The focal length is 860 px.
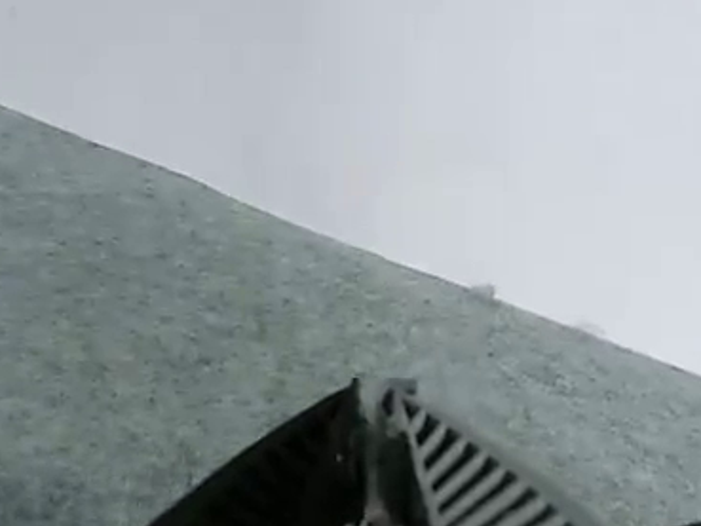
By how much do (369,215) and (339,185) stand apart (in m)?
0.023

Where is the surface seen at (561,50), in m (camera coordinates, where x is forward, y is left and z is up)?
(0.410, -0.101, 0.102)

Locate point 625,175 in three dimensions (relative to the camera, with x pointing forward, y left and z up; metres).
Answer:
(0.426, -0.139, 0.044)

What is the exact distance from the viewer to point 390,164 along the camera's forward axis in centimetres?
46.0

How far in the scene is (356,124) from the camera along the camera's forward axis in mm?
457

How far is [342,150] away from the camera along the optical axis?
18.32 inches

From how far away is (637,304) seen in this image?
45.1cm

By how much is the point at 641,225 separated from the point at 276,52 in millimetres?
209

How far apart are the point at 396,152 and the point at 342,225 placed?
0.052 meters

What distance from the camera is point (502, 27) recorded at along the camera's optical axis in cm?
41.4

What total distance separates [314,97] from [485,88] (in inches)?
3.60

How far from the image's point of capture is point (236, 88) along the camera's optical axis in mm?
470

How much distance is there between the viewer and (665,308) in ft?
1.469

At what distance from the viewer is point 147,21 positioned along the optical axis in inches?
18.55

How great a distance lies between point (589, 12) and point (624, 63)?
0.095 ft

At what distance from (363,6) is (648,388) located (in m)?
0.233

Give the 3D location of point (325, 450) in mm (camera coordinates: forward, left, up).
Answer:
(115, 3, -25)

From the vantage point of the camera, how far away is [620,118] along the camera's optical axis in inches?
16.31
